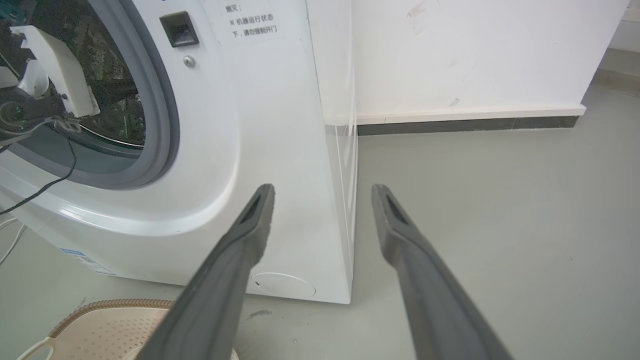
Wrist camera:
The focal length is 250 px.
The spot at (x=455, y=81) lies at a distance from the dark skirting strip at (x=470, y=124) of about 16cm.
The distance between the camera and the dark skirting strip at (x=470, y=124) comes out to 78cm.
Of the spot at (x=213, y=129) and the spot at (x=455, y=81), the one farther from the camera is the spot at (x=455, y=81).
